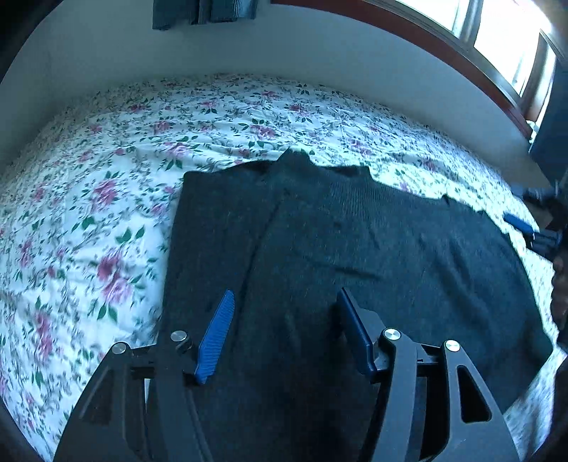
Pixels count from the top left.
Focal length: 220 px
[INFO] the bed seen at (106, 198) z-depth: 16.2 cm
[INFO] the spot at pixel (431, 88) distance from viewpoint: 42.7 cm
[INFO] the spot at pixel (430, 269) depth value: 15.7 cm
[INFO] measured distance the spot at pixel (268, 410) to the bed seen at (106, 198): 22.7 cm
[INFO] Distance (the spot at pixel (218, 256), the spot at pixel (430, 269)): 17.1 cm
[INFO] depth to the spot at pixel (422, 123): 50.4 cm
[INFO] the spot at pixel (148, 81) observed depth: 39.5 cm
